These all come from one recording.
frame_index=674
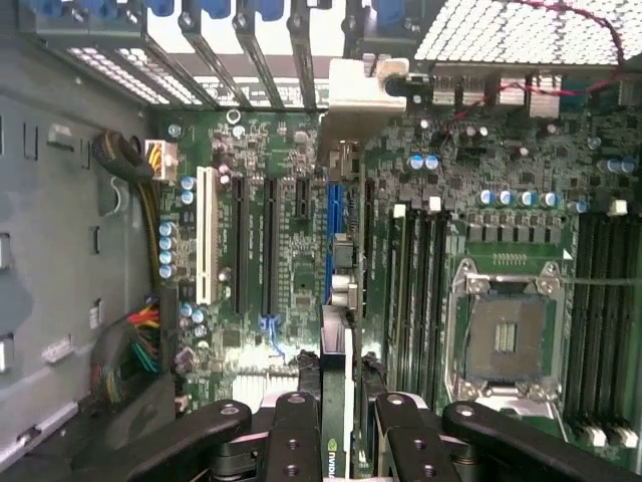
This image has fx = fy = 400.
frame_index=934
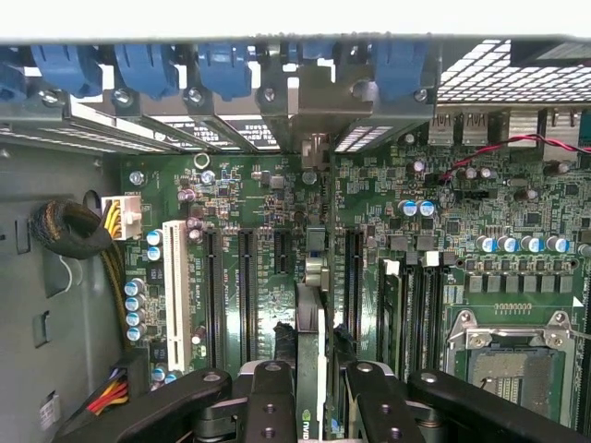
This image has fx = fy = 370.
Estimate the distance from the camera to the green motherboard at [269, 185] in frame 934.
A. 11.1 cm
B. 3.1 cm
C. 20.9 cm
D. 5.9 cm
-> C
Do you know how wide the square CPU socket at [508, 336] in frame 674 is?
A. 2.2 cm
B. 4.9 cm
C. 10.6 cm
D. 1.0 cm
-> B
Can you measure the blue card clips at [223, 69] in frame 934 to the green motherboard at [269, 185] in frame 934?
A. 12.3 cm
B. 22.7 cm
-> A
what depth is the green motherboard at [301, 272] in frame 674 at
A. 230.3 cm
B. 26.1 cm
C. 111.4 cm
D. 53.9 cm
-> B
